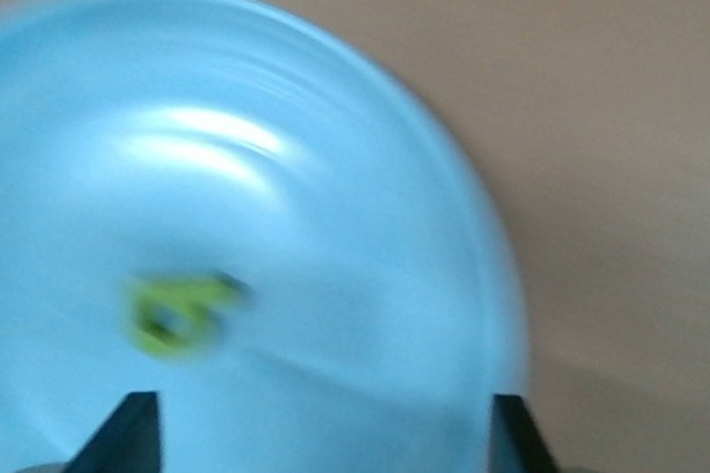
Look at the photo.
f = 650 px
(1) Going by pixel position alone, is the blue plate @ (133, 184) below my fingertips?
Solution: No.
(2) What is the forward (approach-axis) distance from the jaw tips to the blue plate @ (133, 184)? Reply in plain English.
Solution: The approach depth from the fingertips to the blue plate is about 3.5cm.
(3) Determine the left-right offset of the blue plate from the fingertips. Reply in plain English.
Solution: The lateral offset of the blue plate from the gripper fingertips is 5.9cm left.
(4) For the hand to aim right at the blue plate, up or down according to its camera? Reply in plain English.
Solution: In this camera frame, the fingers aim at the blue plate once they move up.
